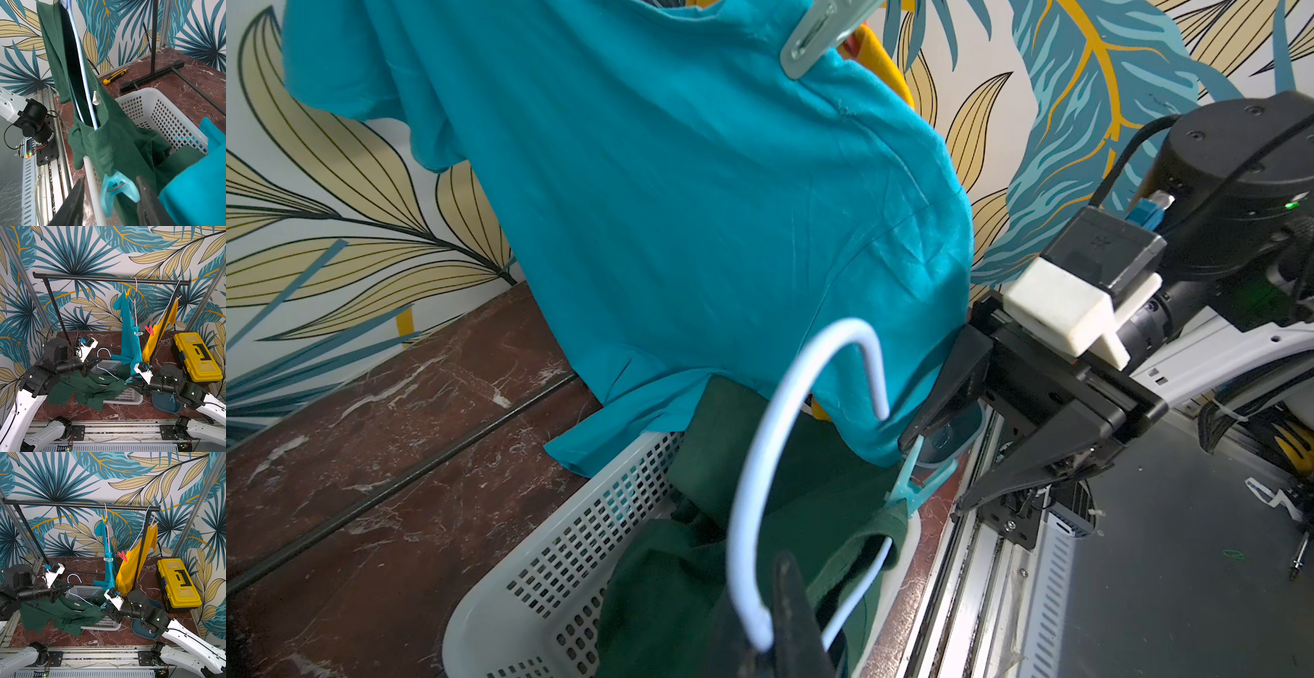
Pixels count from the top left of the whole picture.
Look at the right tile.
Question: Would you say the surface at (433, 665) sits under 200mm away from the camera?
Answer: no

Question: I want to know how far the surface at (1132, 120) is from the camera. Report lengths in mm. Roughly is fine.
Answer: 537mm

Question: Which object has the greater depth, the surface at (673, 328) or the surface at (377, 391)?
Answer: the surface at (377, 391)

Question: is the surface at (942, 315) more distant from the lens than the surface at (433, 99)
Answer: no

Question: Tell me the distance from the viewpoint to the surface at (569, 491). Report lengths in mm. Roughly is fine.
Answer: 455mm

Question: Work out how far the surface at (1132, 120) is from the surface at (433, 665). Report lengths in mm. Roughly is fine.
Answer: 971mm

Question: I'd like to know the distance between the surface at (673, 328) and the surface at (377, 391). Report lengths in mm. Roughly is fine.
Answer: 406mm

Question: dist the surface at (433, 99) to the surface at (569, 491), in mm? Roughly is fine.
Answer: 374mm

